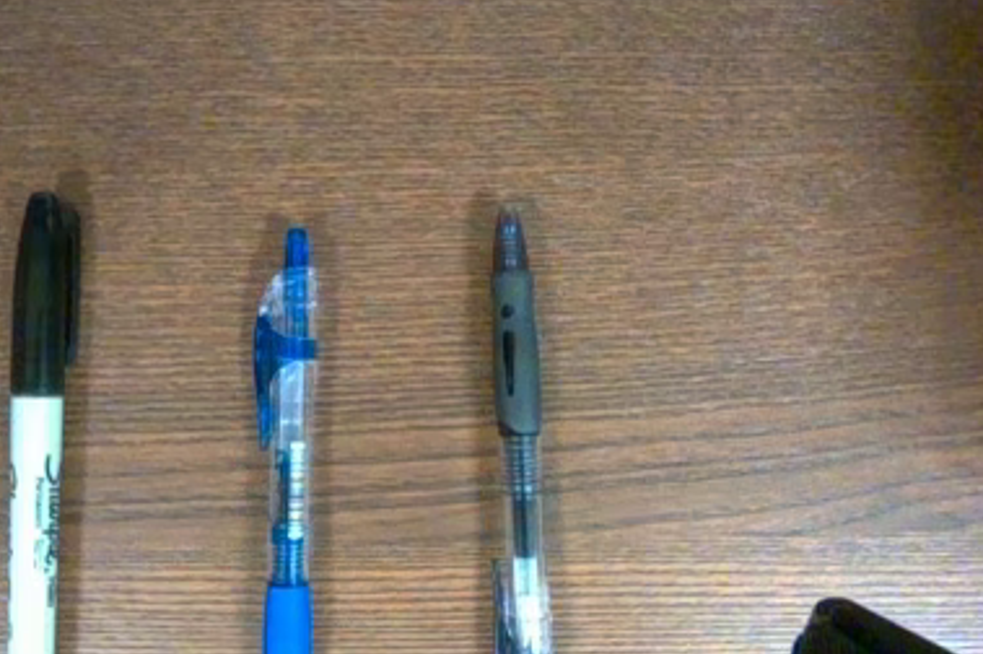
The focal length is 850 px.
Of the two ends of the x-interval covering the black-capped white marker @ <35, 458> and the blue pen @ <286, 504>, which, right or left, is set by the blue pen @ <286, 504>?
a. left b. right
b. right

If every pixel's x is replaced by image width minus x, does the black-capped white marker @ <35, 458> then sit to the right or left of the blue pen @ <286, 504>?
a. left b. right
b. right

